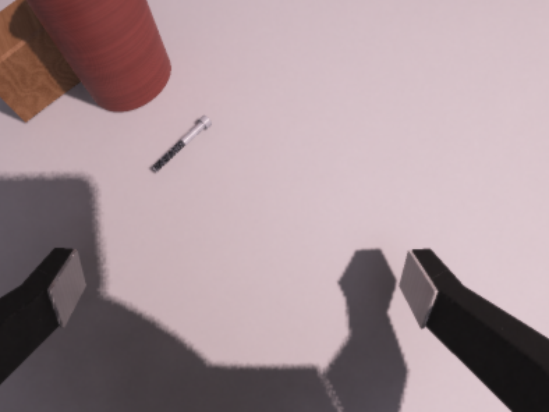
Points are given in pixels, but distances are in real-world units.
The vector from the point at x=243, y=267 to the point at x=272, y=306 has a length of 0.015 m.
The vector from the bolt at x=183, y=142 to the point at x=251, y=254 has a length of 0.045 m.
The vector from the point at x=18, y=212 to the cylinder at x=94, y=7 has a length of 0.084 m.
